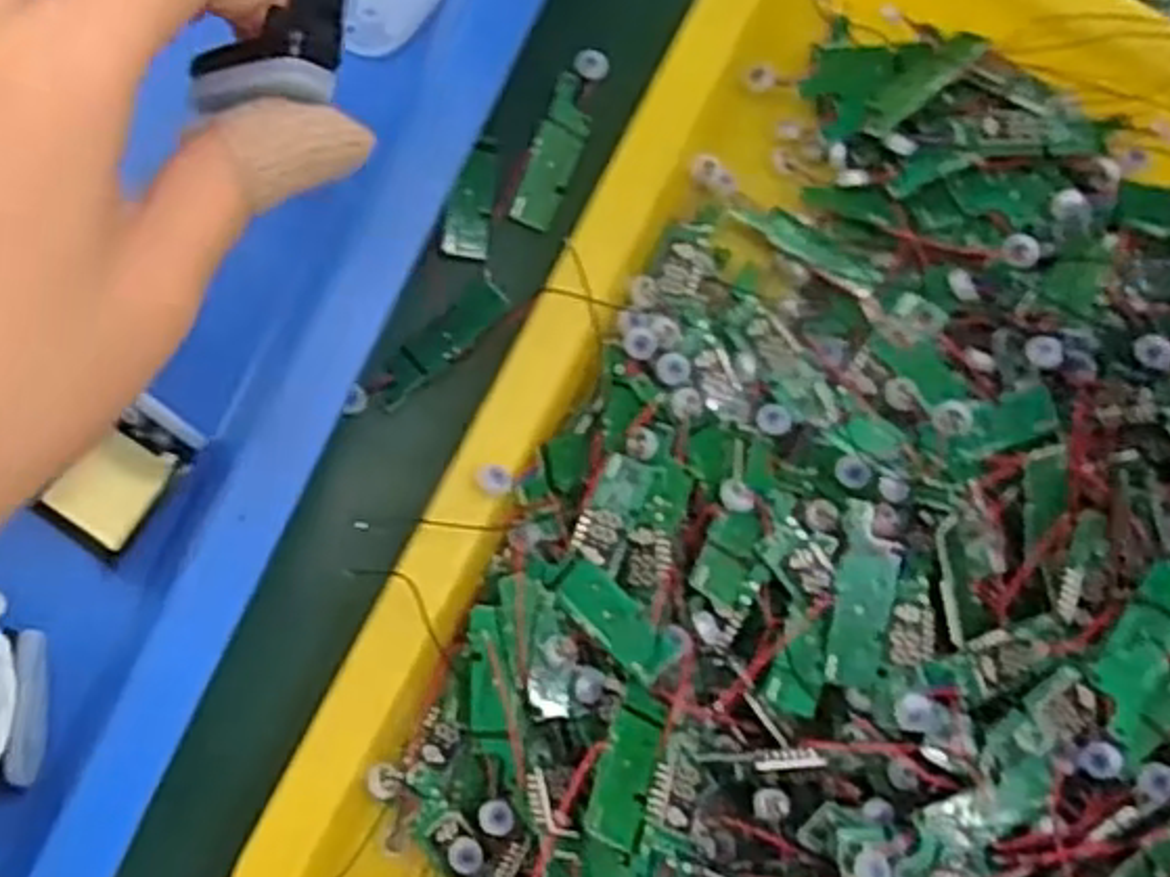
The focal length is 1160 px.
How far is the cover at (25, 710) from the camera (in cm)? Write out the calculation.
Endpoints: (35, 629), (19, 792)
Physical size ≈ 3.9 cm
Apparent size = √((35 - 19)² + (792 - 629)²) = 164 px
Depth = focal length · physical size / apparent size = 1160 · 3.9 / 164 = 27.6 cm
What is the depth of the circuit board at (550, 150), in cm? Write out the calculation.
Endpoints: (586, 76), (522, 229)
Physical size ≈ 4.5 cm
Apparent size = √((586 - 522)² + (229 - 76)²) = 166 px
Depth = focal length · physical size / apparent size = 1160 · 4.5 / 166 = 31.4 cm
